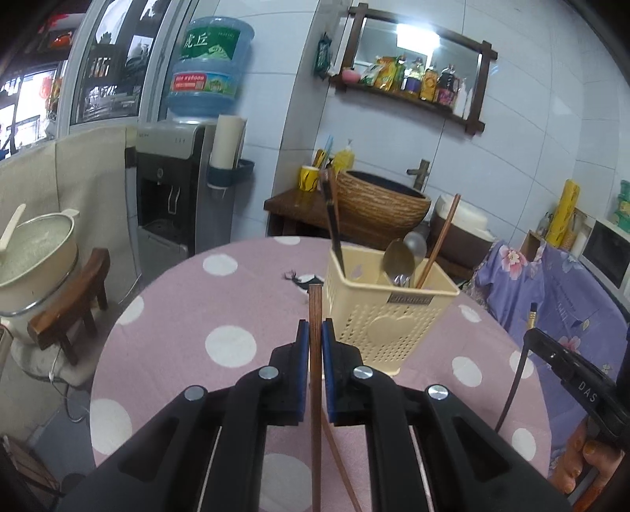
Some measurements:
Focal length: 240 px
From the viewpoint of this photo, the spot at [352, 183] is 79.3 cm away.
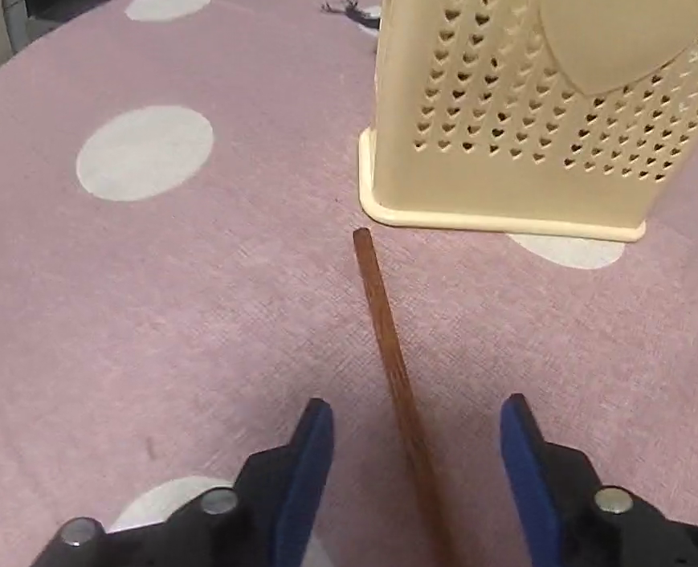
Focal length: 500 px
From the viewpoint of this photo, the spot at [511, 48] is 13.0 cm away.
